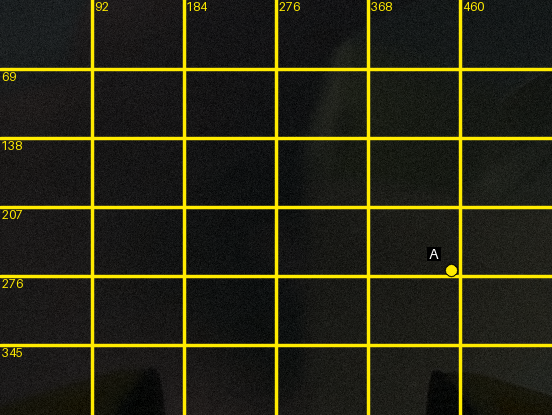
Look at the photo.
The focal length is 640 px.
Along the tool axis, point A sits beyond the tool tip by 17mm.
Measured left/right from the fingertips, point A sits 25mm to the right.
